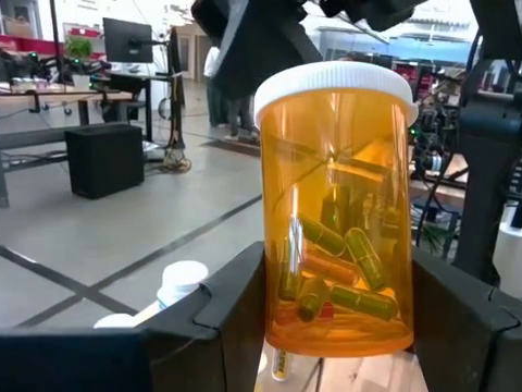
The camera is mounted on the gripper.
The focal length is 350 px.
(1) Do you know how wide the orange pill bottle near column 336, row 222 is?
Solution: Somewhere near 3.8 centimeters.
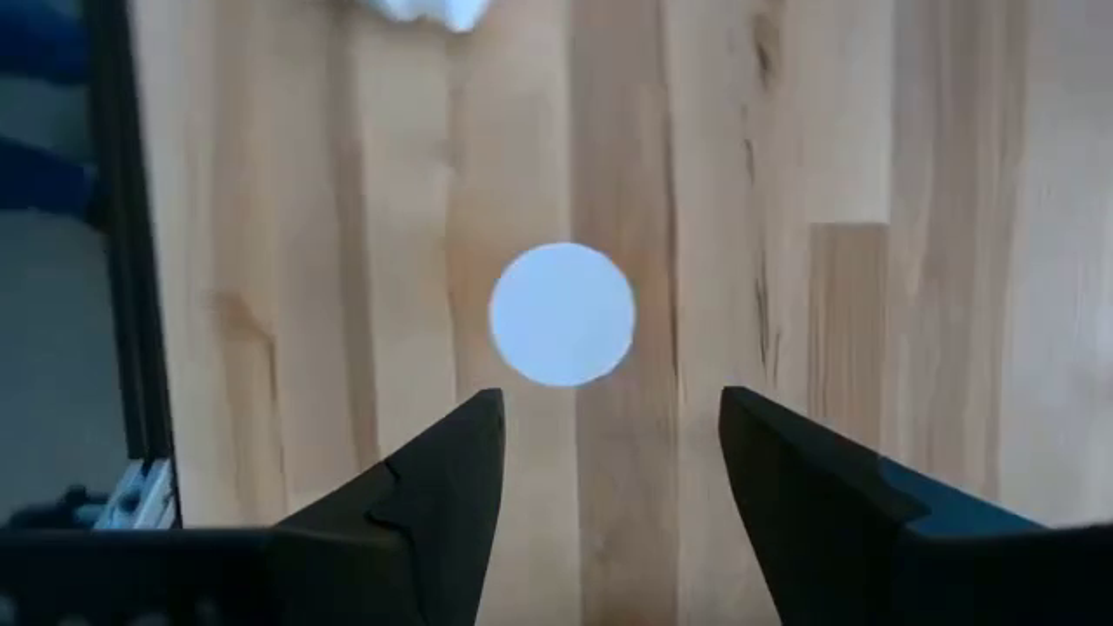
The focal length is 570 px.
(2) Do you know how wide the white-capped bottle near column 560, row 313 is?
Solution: Somewhere near 4.5 centimeters.
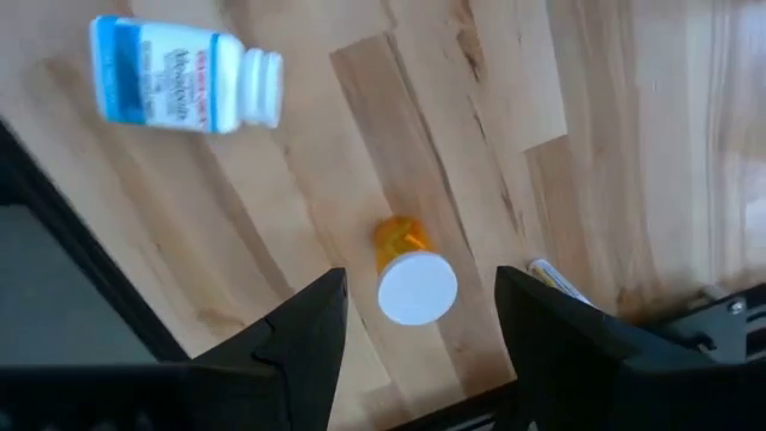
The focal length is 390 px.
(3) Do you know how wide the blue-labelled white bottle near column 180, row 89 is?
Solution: Somewhere near 4.8 centimeters.
